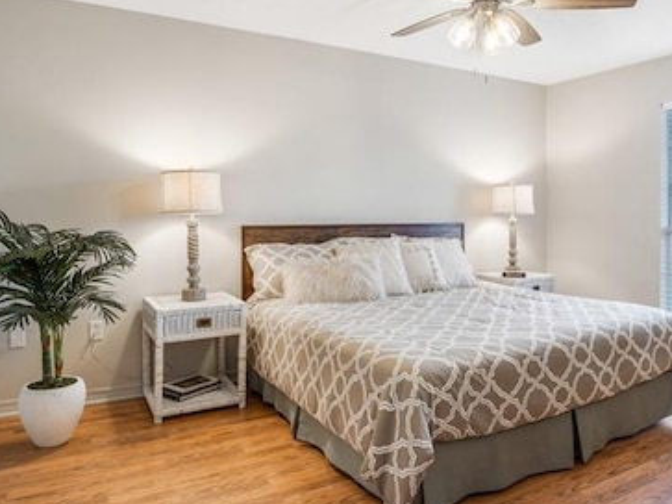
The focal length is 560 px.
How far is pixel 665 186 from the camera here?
4205 mm

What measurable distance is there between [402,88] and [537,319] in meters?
2.46

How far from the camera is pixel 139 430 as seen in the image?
11.0ft

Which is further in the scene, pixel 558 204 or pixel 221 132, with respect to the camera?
pixel 558 204

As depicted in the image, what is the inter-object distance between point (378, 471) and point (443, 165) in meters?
3.15

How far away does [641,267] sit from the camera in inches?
173

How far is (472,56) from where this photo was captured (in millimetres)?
4371

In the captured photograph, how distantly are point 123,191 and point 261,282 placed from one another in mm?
1048

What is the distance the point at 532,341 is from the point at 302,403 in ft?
3.90

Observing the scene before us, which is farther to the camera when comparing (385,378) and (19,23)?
(19,23)

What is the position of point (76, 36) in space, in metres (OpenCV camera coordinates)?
(-1.56, -1.34, 3.64)

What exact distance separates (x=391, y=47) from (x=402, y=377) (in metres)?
2.92

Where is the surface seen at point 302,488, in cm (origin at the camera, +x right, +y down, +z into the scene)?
(-13, 104, 259)

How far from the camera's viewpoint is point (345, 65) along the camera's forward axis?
4333 mm

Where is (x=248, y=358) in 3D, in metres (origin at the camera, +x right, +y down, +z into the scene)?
(-0.54, 0.68, 3.81)

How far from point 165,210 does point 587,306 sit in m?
2.60

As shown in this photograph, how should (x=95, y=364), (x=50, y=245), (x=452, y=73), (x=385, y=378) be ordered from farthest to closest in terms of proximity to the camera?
(x=452, y=73)
(x=95, y=364)
(x=50, y=245)
(x=385, y=378)

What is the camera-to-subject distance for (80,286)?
10.4 ft

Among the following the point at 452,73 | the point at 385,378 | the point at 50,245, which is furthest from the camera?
the point at 452,73

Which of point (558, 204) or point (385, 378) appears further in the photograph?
point (558, 204)

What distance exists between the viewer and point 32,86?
357cm

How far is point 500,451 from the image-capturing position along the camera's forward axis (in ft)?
7.90

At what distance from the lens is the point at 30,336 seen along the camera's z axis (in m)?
3.66
